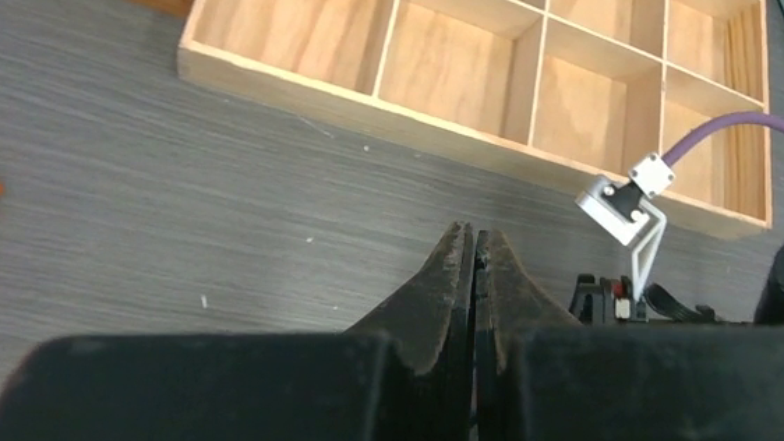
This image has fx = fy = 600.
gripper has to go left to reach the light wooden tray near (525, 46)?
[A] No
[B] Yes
A

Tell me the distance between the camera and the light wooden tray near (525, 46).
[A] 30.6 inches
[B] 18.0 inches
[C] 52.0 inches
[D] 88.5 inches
B

